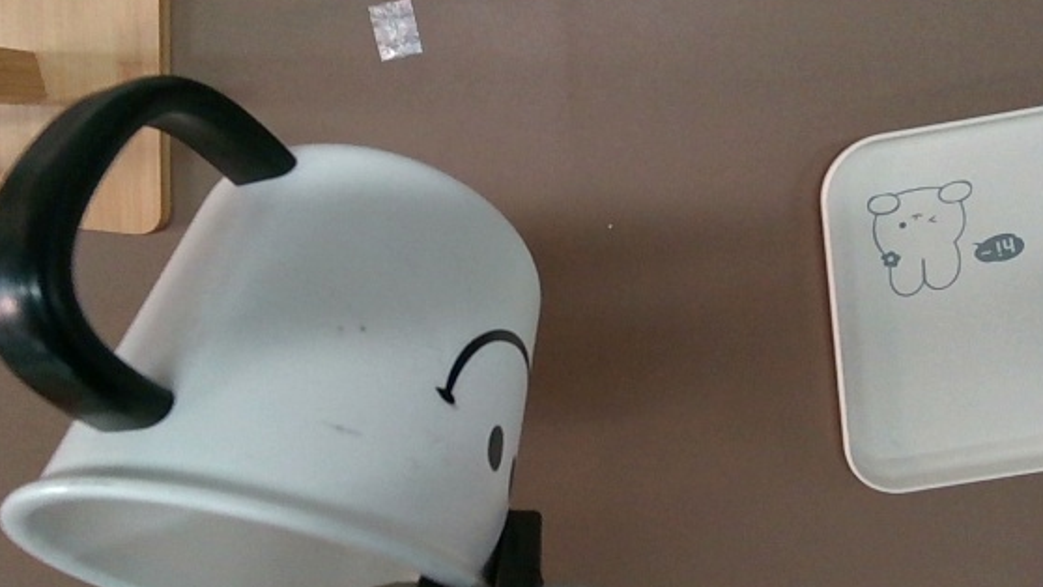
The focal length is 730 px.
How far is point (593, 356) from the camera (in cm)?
43.1
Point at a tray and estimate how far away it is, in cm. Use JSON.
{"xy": [976, 232], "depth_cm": 41.1}
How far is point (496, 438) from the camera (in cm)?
14.2
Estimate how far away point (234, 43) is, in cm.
39.6
